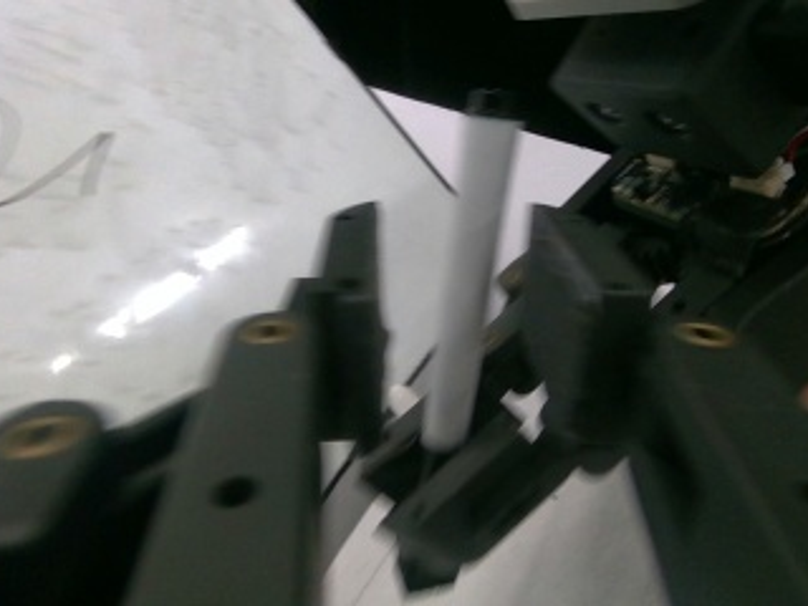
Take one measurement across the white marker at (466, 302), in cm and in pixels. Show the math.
Physical size ≈ 7.5 cm
Edge pixels: (446, 450), (496, 92)
Size in pixels = √((496 − 446)² + (450 − 92)²) = 361 px
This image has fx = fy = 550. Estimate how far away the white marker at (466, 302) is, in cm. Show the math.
Depth = focal length × physical size ÷ size in pixels = 550 × 7.5 ÷ 361 = 11.4 cm
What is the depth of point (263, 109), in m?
0.244
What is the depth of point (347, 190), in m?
0.257
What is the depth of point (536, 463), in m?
0.119
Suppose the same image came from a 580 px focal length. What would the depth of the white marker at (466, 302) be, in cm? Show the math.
Depth = focal length × physical size ÷ size in pixels = 580 × 7.5 ÷ 361 = 12.0 cm
